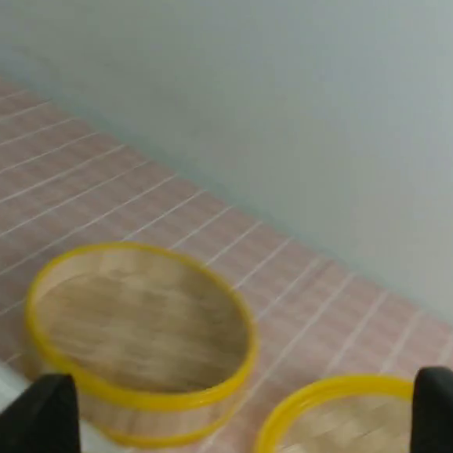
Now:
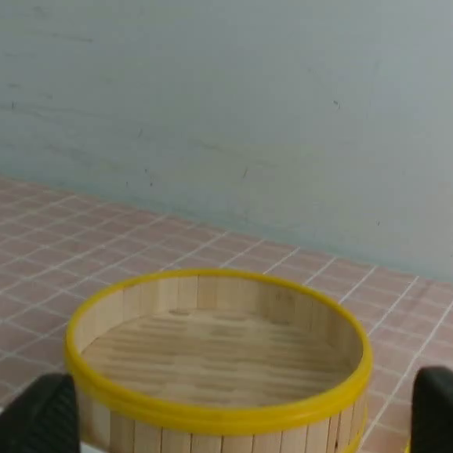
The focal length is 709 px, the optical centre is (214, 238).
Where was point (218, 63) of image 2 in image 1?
[194, 30]
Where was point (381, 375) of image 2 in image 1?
[264, 353]
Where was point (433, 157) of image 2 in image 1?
[354, 168]
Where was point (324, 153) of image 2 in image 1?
[268, 136]
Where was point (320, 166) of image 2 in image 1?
[263, 145]
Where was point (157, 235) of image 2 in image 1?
[113, 168]
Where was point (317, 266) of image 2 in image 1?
[242, 229]
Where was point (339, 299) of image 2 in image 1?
[251, 269]
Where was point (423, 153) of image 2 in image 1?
[347, 161]
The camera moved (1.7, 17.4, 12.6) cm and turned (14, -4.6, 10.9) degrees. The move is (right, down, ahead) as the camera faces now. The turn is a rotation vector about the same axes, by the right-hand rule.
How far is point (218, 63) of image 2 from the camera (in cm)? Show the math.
Match in image 1: (194, 30)
Lens distortion: small
Corrected for the turn = (194, 30) rotated by (-14, 4.6, -10.9) degrees = (229, 210)
Parallax in y = 210 - 63 = 147 px
Pixels from centre = 210 - 238 = -28 px
Depth = (focal length * move down - pixels from centre * move ahead) / parallax = (709 * 17.4 - (-28) * 12.6) / 147 = (12336.6 - (-352.8)) / 147 = 12689.4 / 147 = 86.3 cm
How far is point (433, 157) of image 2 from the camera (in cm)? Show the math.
Match in image 1: (354, 168)
Lens distortion: small
Corrected for the turn = (354, 168) rotated by (-14, 4.6, -10.9) degrees = (415, 310)
Parallax in y = 310 - 157 = 153 px
Pixels from centre = 310 - 238 = 72 px
Depth = (focal length * move down - pixels from centre * move ahead) / parallax = (709 * 17.4 - 72 * 12.6) / 153 = (12336.6 - 907.2) / 153 = 11429.4 / 153 = 74.7 cm
